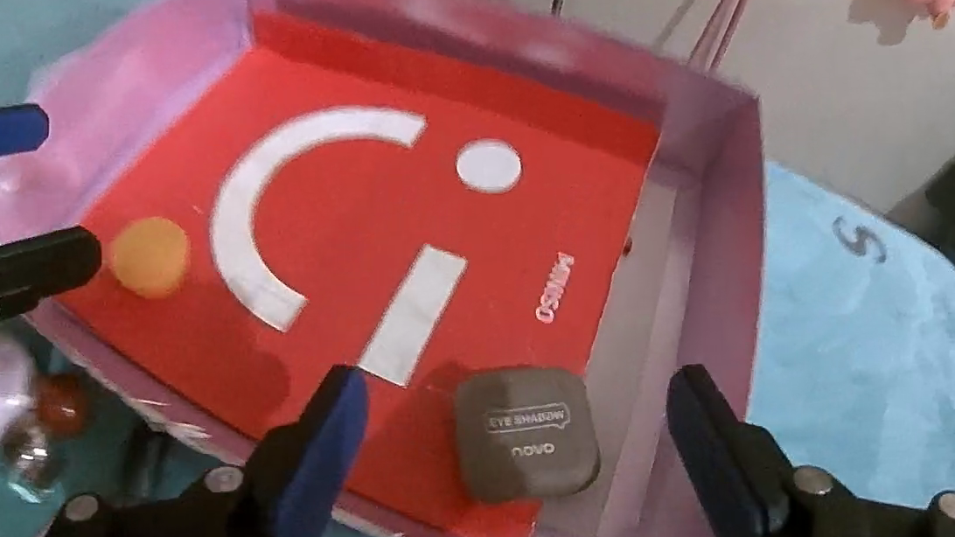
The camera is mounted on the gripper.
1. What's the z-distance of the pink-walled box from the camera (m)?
0.205 meters
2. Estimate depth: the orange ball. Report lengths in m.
0.188 meters
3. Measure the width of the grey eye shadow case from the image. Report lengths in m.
0.048 meters
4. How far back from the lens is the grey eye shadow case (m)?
0.174 meters
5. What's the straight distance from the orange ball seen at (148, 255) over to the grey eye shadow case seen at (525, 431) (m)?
0.169 meters
